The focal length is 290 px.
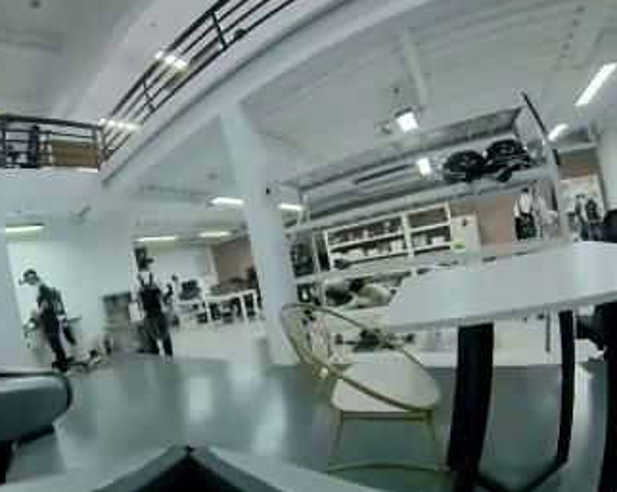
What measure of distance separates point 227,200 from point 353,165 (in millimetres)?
2588

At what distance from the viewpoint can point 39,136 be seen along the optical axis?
2.775 meters

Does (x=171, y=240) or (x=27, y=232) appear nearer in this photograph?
(x=27, y=232)

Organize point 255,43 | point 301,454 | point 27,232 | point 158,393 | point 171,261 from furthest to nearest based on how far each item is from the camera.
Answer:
point 171,261
point 27,232
point 255,43
point 158,393
point 301,454

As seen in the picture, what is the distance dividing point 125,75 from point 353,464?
22.332 ft

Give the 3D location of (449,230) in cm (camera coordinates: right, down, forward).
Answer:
(272.5, -35.1, 596.3)

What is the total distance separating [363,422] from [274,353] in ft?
3.607

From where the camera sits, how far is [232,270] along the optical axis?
6490 mm

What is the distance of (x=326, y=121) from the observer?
3.594m

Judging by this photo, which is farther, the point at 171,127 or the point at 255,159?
the point at 171,127

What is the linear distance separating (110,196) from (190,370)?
255.0cm

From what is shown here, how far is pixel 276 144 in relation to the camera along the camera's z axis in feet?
12.627

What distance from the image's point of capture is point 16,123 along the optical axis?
98.86 inches

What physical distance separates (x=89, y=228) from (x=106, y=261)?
0.645m

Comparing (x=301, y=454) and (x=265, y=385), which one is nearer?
(x=301, y=454)

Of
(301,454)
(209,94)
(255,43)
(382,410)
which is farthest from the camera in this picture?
(209,94)

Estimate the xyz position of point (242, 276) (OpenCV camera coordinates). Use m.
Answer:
(-1.455, 0.670, 6.502)

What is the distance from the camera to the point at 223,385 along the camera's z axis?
1969 millimetres

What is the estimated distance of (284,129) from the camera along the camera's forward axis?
139.49 inches

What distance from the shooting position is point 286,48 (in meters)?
2.114

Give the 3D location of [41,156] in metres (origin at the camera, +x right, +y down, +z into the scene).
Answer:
(-3.286, -1.426, 2.756)

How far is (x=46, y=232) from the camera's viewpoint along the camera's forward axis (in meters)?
3.310

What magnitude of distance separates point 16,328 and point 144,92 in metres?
3.002
